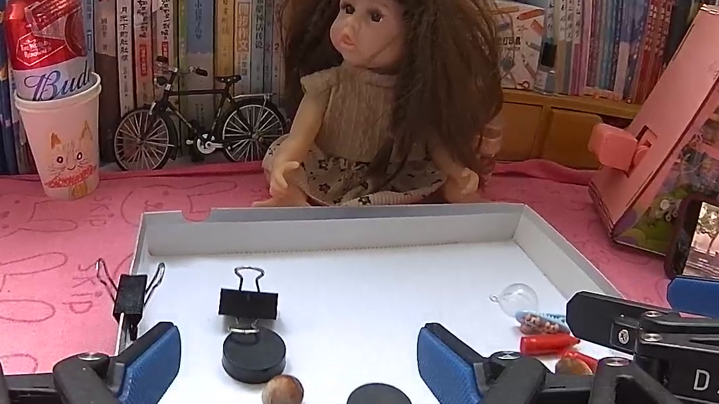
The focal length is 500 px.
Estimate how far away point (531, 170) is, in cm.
53.0
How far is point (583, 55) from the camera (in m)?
0.53
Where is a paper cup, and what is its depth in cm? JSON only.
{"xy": [64, 127], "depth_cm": 36.5}
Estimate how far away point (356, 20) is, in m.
0.37
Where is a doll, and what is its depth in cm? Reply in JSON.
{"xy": [392, 54], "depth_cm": 37.7}
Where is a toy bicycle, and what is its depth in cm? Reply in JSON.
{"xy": [247, 123], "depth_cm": 47.7}
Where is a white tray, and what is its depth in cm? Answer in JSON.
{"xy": [358, 279], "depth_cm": 33.4}
